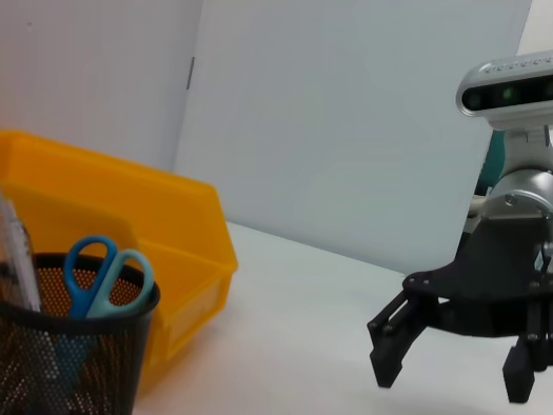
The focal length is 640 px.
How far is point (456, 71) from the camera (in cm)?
79.2
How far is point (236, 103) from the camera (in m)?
0.857
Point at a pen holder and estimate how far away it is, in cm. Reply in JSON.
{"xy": [68, 371], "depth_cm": 29.9}
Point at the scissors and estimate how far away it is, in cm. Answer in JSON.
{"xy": [92, 302], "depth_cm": 34.5}
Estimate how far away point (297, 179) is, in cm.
85.7
